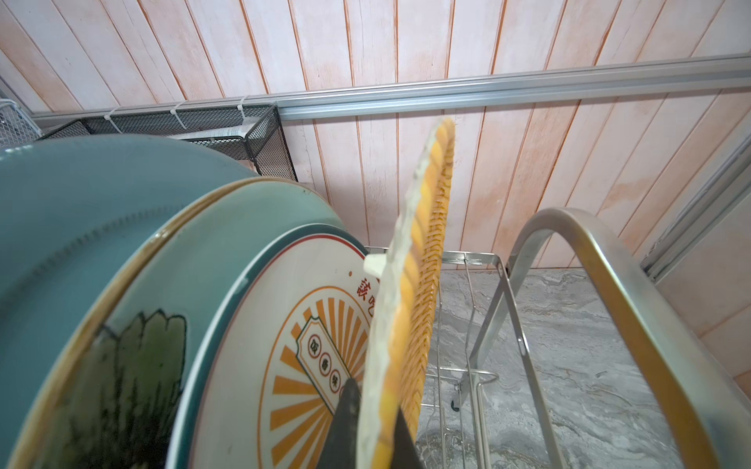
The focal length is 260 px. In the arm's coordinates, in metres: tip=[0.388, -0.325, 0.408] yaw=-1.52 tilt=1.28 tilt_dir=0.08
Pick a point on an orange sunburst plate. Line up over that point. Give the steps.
Orange sunburst plate: at (292, 366)
Spot straight below the gripper: (365, 394)
Gap right in the picture ≈ -0.032 m
Gap up in the picture ≈ 0.015 m
Picture right, in the arm's axes = (cos(yaw), sin(yaw)) = (cos(-1.52), sin(-1.52)) = (0.051, -0.999)
Picture up, in the arm's axes = (-sin(yaw), cos(yaw)) = (0.999, 0.051)
Move = gap right × picture right + gap up × picture up = -0.032 × (0.051, -0.999) + 0.015 × (0.999, 0.051) = (0.013, 0.033) m
New position = tip + move = (0.388, -0.325) + (0.013, 0.033) = (0.401, -0.292) m
Length of the move = √(0.013² + 0.033²) = 0.035 m
Lined up to begin with (within 0.02 m)? 0.035 ≥ 0.02, so no
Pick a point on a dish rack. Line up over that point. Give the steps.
Dish rack: at (589, 251)
Spot straight below the gripper: (365, 394)
Gap right in the picture ≈ 0.096 m
Gap up in the picture ≈ 0.044 m
Picture right, in the arm's axes = (cos(yaw), sin(yaw)) = (cos(-1.52), sin(-1.52)) = (0.051, -0.999)
Picture up, in the arm's axes = (-sin(yaw), cos(yaw)) = (0.999, 0.051)
Move = gap right × picture right + gap up × picture up = 0.096 × (0.051, -0.999) + 0.044 × (0.999, 0.051) = (0.049, -0.094) m
New position = tip + move = (0.388, -0.325) + (0.049, -0.094) = (0.437, -0.419) m
Length of the move = √(0.049² + (-0.094)²) = 0.106 m
Lined up to begin with (within 0.02 m)? 0.106 ≥ 0.02, so no
